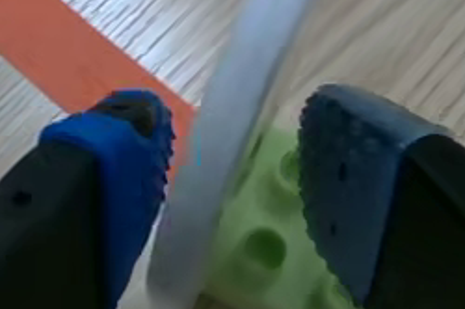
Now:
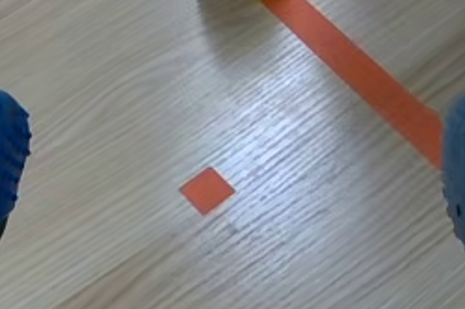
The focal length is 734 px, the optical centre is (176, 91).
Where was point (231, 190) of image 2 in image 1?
out of view
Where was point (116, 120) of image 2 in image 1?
out of view
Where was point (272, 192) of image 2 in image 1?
out of view
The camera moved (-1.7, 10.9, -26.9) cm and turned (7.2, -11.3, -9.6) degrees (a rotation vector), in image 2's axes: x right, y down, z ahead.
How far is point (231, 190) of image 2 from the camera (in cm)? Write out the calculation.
Match in image 1: out of view, so can't triangulate
Estimated depth ≈ 35.6 cm
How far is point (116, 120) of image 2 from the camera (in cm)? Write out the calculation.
Match in image 1: out of view, so can't triangulate
Estimated depth ≈ 39.0 cm
